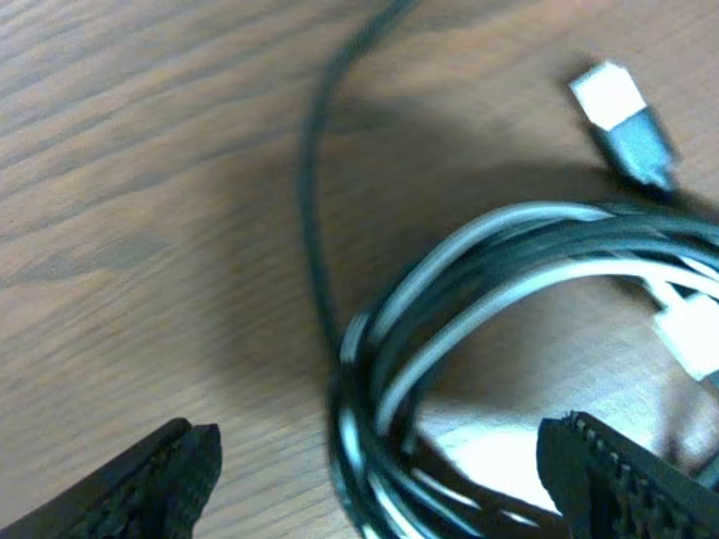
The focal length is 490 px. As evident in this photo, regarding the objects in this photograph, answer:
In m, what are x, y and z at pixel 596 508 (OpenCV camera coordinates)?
(0.039, 0.040, 0.079)

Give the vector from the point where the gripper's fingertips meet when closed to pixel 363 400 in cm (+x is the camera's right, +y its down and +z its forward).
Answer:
(-0.1, 0.3, 4.1)

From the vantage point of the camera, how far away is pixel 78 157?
0.522 ft

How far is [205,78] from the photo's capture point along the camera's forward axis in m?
0.153

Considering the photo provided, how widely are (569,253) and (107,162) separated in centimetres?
14.2

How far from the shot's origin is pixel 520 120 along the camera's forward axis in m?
0.137

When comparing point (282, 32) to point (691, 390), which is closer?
point (691, 390)

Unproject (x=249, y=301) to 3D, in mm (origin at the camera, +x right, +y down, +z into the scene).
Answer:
(-33, 10, 149)

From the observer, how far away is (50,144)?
16.1cm

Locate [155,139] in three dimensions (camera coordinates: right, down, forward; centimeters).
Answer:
(-6.4, -4.1, 15.5)

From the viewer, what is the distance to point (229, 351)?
14.9cm

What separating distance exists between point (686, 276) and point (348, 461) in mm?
101

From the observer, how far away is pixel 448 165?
14.0 centimetres

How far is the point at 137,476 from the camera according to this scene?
0.074m

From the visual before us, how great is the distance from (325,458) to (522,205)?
9.2 centimetres

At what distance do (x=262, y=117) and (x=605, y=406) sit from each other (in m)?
0.130

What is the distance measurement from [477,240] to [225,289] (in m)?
0.076

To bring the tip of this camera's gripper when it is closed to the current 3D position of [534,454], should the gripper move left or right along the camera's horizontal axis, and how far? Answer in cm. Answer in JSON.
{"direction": "right", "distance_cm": 4.6}

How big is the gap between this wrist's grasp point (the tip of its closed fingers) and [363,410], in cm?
4.0

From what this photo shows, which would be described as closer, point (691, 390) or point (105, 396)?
point (691, 390)

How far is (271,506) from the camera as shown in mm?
146

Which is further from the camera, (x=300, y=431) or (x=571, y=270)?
(x=300, y=431)

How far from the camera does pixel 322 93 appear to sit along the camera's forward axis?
0.480 ft

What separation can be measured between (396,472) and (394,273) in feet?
0.180

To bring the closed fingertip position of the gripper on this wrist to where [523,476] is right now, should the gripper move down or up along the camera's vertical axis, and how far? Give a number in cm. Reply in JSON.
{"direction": "down", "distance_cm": 2.5}
